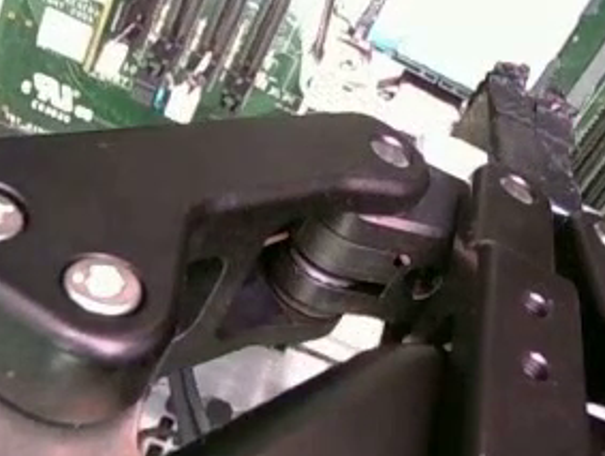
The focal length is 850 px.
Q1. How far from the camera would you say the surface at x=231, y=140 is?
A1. It's roughly 10.2 centimetres from the lens.

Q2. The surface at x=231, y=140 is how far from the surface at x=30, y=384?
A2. My estimate is 3.9 centimetres.

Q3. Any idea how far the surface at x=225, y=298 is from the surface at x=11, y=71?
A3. My estimate is 17.3 centimetres.

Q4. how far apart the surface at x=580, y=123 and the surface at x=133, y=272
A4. Roughly 17.7 centimetres in a straight line.

